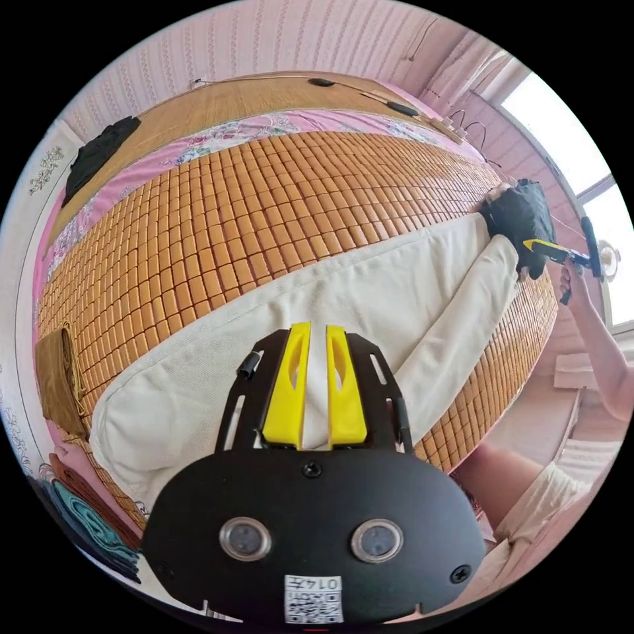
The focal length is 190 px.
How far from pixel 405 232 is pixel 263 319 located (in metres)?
0.289

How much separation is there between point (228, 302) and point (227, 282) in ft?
0.102

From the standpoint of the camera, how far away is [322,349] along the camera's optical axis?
0.238 m

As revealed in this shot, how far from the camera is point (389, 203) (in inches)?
11.97

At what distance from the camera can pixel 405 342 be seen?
272 millimetres

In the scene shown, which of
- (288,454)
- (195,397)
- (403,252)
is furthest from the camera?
(403,252)

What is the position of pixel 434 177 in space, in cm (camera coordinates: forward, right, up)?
(35.0, 31.4, 39.4)

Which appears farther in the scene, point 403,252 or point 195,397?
point 403,252

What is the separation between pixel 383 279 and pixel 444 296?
134 mm

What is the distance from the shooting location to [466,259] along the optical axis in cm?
31.9

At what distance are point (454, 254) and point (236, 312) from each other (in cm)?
41.6

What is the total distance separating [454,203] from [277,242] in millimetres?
472

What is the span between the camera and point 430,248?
11.70 inches

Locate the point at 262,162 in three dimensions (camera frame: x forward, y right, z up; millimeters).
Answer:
(276, -112, 321)

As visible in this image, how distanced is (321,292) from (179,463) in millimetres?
319

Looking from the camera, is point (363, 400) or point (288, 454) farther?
point (363, 400)

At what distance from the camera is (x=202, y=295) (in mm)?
230

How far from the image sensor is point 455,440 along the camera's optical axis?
0.259m

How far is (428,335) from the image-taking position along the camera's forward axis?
278mm

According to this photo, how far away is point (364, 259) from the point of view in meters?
0.273

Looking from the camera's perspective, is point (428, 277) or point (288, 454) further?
point (428, 277)

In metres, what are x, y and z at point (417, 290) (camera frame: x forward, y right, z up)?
(0.287, 0.167, 0.055)

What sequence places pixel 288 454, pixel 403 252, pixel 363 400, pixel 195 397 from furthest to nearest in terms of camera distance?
pixel 403 252, pixel 195 397, pixel 363 400, pixel 288 454
